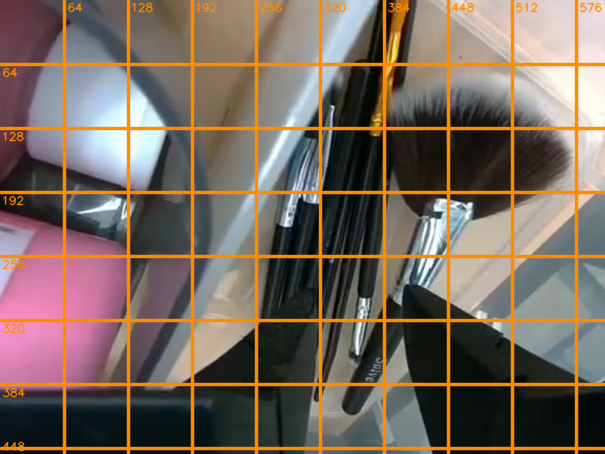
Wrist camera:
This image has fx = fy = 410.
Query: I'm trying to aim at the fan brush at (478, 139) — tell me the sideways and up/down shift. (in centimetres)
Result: right 3.4 cm / up 4.0 cm
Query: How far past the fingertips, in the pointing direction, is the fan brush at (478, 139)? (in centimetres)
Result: 2.1 cm
